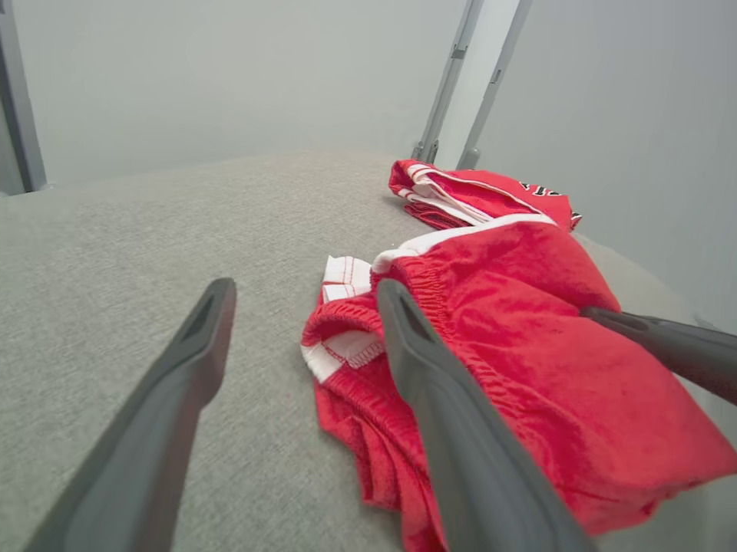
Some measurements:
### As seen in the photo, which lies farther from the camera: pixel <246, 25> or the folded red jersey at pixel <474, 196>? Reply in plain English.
Between pixel <246, 25> and the folded red jersey at pixel <474, 196>, the more distant from the lens is pixel <246, 25>.

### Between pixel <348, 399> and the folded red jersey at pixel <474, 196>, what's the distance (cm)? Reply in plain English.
From pixel <348, 399> to the folded red jersey at pixel <474, 196> it is 27.1 cm.

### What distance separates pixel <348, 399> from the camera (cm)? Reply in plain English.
The z-distance from the camera to pixel <348, 399> is 16.9 cm.

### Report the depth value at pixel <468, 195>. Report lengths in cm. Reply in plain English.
The z-distance from the camera to pixel <468, 195> is 37.7 cm.

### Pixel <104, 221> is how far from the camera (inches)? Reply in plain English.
Pixel <104, 221> has a depth from the camera of 9.7 in.

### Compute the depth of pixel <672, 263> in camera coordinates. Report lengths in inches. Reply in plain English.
The range from the camera to pixel <672, 263> is 31.7 in.

